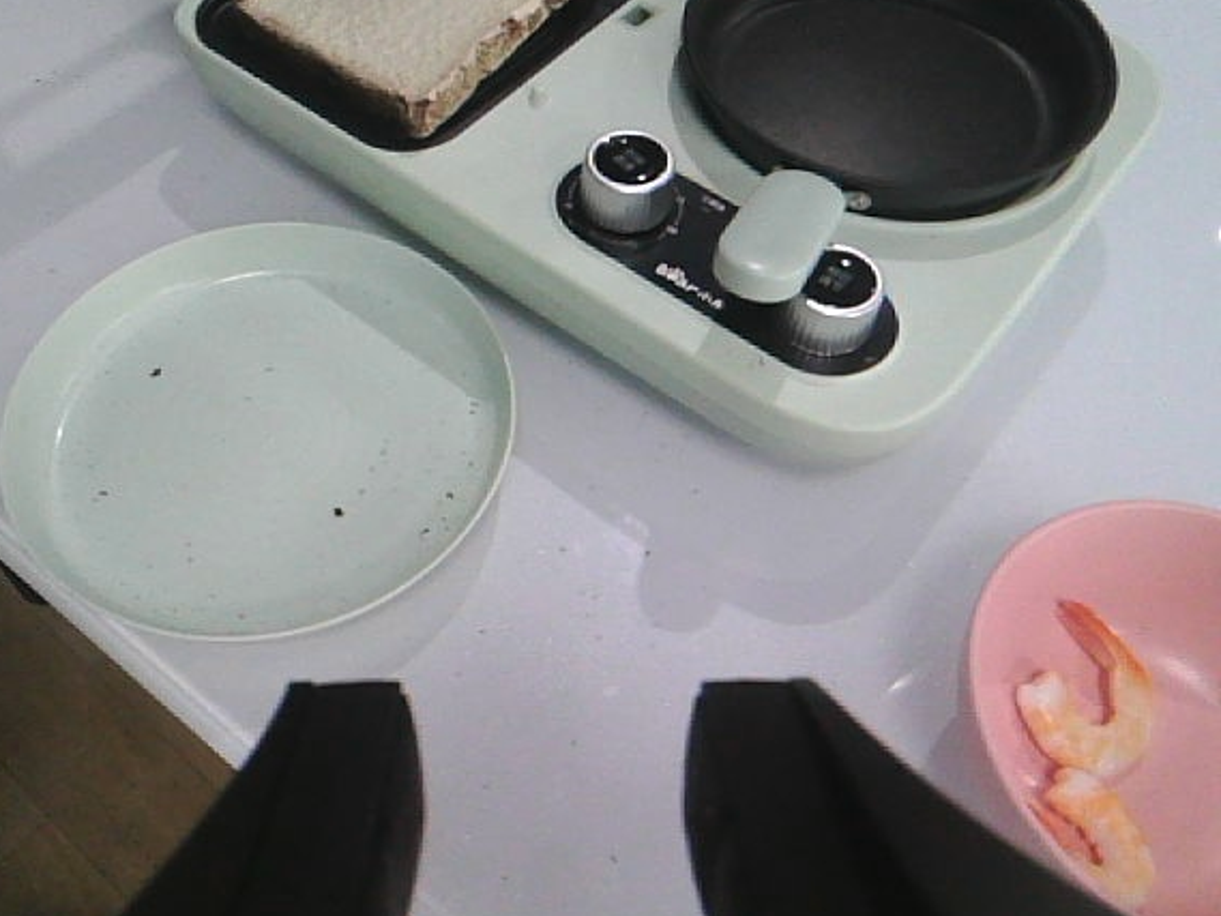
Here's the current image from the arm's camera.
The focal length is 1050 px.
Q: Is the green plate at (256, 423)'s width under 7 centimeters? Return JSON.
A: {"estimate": false}
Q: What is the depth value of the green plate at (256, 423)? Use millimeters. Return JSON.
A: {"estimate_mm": 404}
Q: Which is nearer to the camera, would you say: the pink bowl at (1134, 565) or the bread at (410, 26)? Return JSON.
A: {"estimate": "pink bowl"}
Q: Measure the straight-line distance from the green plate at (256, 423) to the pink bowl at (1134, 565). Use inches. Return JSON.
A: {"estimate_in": 12.1}
